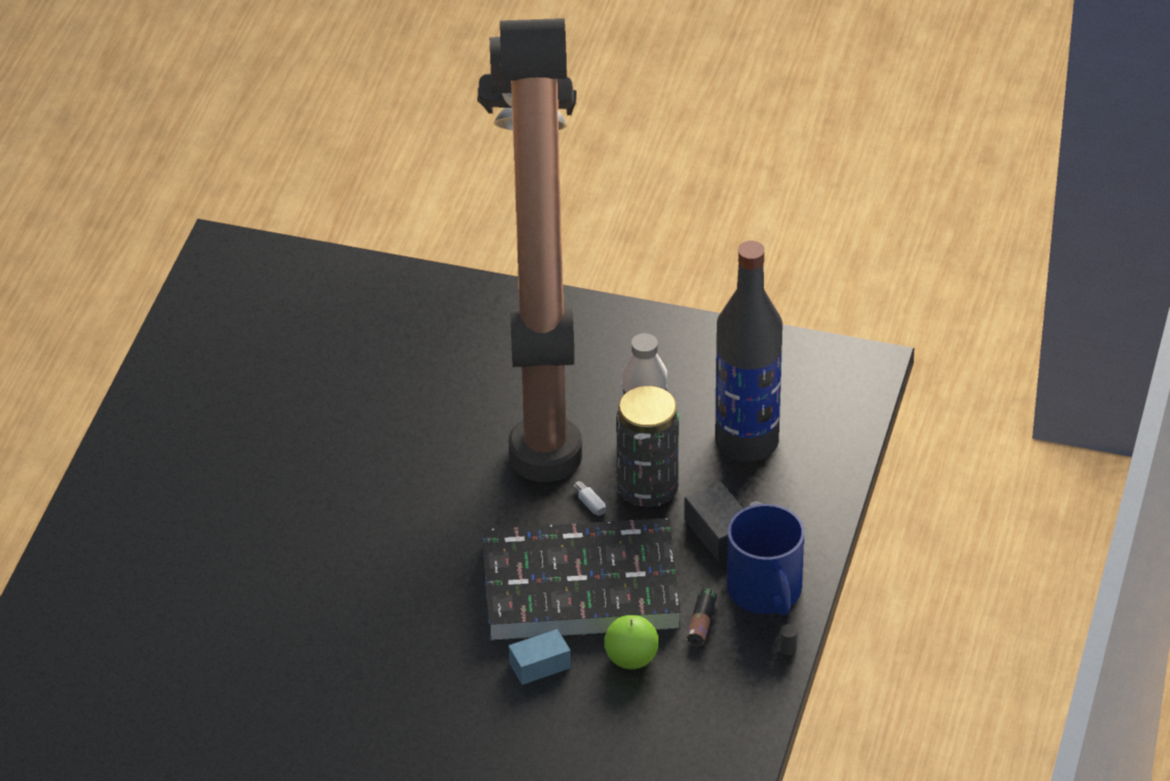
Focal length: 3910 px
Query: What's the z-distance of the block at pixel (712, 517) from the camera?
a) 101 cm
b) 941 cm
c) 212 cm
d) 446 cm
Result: d)
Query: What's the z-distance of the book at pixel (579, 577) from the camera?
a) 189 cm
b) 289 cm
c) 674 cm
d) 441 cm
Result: d)
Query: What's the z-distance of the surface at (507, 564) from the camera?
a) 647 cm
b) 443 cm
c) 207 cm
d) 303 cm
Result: b)
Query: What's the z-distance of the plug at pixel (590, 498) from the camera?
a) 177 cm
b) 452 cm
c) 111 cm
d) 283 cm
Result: b)
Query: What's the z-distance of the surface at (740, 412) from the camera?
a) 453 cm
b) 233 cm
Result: a)
